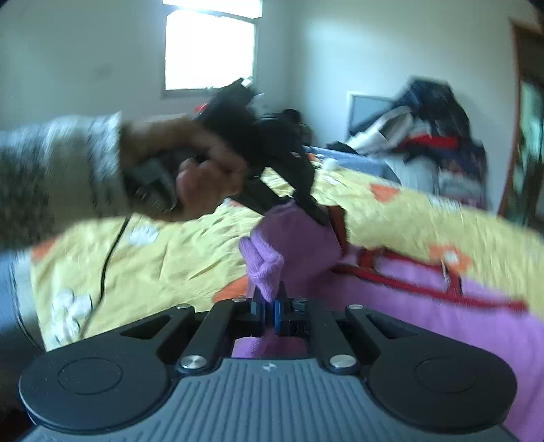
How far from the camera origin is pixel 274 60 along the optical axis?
264.0 cm

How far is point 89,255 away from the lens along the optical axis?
14.33 inches

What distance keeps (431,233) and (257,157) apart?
42.7 centimetres

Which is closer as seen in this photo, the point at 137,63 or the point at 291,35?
the point at 137,63

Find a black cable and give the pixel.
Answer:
[104, 271]

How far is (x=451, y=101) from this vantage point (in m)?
1.54

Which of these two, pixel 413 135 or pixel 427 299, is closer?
pixel 427 299

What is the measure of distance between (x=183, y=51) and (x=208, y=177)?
249.5 centimetres

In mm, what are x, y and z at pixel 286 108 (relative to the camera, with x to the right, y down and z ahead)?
(215, -1534, 3042)

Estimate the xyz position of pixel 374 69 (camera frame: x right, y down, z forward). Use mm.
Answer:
(1087, -1637, 2115)

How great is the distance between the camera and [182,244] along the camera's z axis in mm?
416

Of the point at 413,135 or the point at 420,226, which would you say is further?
the point at 413,135

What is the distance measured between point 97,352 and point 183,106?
2.53m

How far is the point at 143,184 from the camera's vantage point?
0.563ft

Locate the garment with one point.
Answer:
(442, 306)

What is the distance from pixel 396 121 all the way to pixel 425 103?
30.5cm

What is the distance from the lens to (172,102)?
205.2 centimetres

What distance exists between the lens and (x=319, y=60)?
252.5 cm

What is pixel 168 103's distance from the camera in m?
2.03
